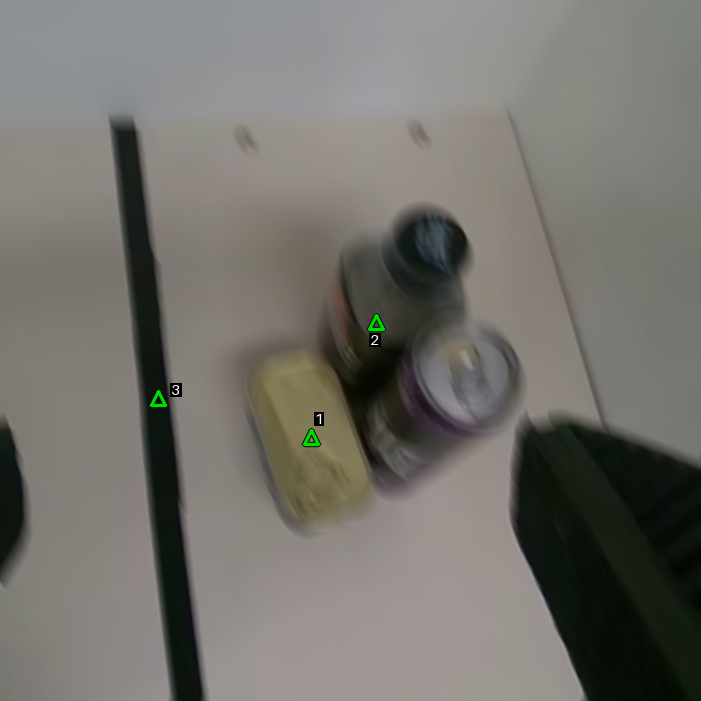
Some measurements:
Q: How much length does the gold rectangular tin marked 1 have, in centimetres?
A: 10.2 cm
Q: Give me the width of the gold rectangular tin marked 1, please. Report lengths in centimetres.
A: 5.7 cm
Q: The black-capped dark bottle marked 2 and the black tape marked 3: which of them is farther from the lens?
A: The black tape
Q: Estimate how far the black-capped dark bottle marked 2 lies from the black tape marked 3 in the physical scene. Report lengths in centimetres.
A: 17.0 cm
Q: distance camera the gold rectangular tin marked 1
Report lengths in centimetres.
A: 43.5 cm
